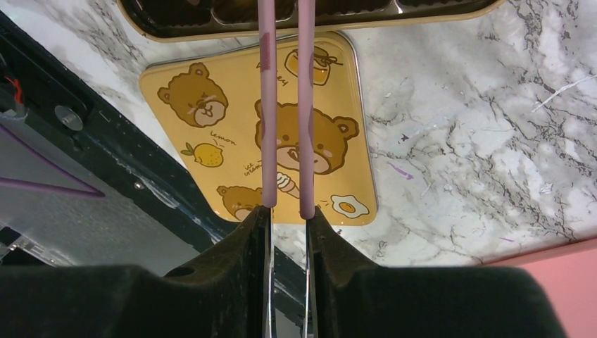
the depth at the spot at pixel (303, 308)? (Unit: mm) Number only.

471

what is distance of the spot at pixel (231, 178) to the camera
(Unit: mm) Number only.

305

Tell me the distance from the viewpoint to the spot at pixel (465, 201). (Unit: mm) Number only.

259

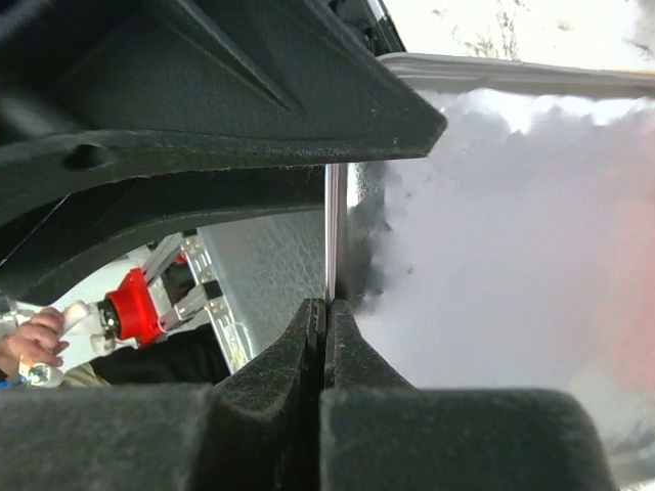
the depth at the spot at pixel (269, 61)? (Unit: mm) Number only.

104

what is distance of the spot at pixel (210, 93) to the camera
(Unit: mm) Number only.

100

Tell me the distance from the viewpoint to the spot at pixel (3, 187). (Unit: mm) Number only.

84

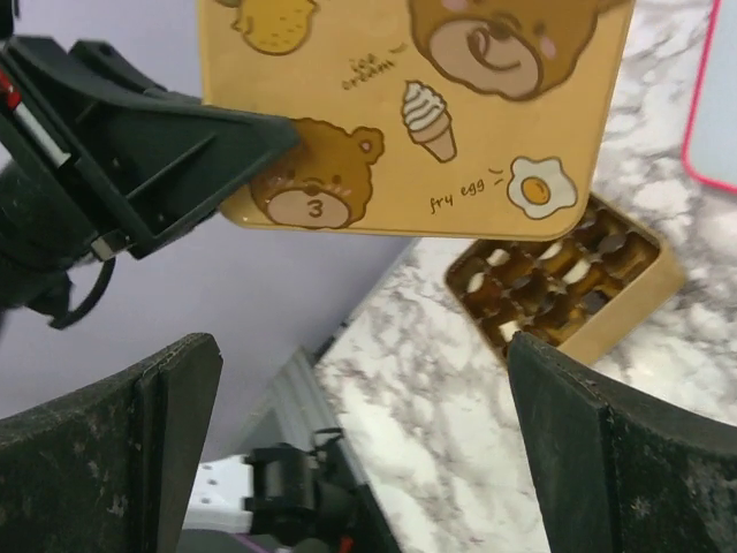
the depth at the spot at pixel (521, 361)? (Unit: mm) Number only.

132

what is distance of the spot at pixel (233, 387) to the camera
(Unit: mm) Number only.

807

Tell me the distance from the viewpoint to the spot at pixel (40, 494). (Unit: mm) Number only.

72

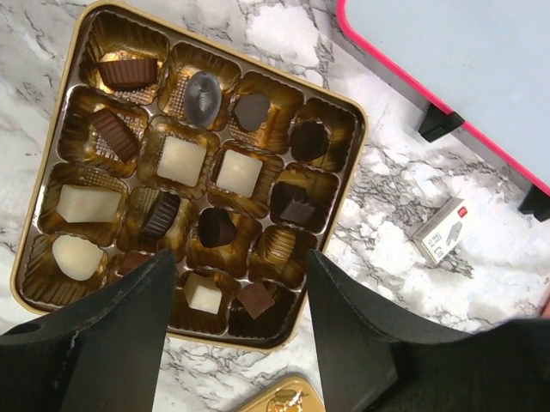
the depth at the spot at pixel (148, 383)? (Unit: mm) Number only.

106

what is distance of the spot at pixel (368, 95) to the camera
(Unit: mm) Number only.

304

Tell me the distance from the viewpoint to the spot at pixel (94, 79). (Unit: mm) Number only.

216

